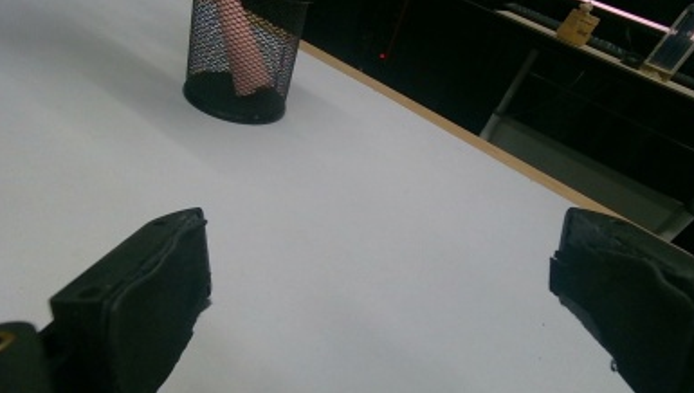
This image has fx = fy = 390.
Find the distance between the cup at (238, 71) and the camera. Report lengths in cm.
28.2cm.

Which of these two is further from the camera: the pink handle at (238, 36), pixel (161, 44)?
That's pixel (161, 44).

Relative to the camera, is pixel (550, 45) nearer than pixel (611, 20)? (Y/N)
Y.

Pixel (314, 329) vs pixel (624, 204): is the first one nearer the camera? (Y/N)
Y.

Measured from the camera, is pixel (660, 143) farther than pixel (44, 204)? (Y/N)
Y.

